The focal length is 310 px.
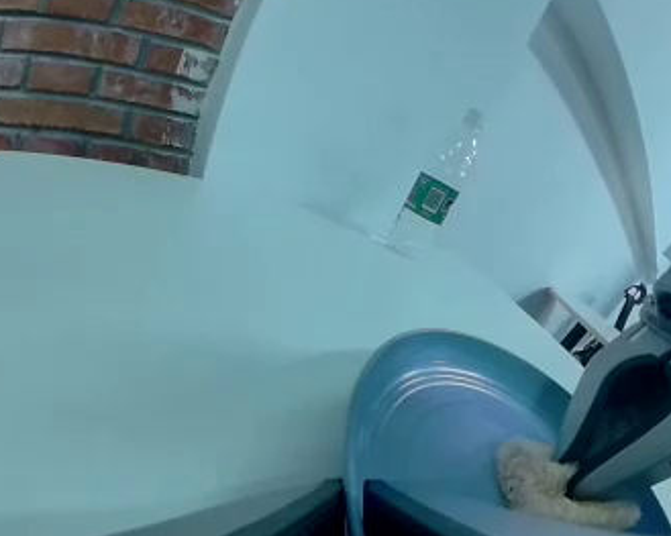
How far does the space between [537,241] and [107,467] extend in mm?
1395

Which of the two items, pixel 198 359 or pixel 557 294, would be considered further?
pixel 557 294

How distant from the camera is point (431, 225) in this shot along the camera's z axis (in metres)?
0.435

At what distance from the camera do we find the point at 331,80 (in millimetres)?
400

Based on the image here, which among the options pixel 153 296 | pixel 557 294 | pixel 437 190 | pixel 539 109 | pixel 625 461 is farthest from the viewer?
pixel 557 294

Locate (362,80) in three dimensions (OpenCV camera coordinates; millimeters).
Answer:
(34, -263, 414)

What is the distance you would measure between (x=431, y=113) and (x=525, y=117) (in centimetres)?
52.5

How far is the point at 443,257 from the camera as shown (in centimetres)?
56.7

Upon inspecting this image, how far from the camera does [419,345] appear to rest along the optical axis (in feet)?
0.574

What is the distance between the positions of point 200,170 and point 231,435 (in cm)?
39.6

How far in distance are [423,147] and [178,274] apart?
0.445m

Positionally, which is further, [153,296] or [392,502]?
[153,296]

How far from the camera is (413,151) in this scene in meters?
0.504

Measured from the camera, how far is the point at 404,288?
34.8 cm

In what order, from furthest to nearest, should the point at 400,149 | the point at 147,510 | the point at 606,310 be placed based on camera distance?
the point at 606,310 → the point at 400,149 → the point at 147,510

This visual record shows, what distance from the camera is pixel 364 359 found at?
200 mm

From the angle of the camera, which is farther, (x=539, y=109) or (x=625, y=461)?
(x=539, y=109)

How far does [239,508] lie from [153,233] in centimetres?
21.2

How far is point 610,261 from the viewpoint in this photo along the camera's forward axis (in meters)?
1.601

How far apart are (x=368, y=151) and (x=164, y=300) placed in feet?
1.287

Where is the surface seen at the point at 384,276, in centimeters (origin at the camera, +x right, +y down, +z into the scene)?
(5.6, 0.9, 35.5)

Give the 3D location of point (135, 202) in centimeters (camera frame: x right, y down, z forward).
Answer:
(-18.5, -6.7, 26.8)

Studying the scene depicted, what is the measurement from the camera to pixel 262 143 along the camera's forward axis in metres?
0.408
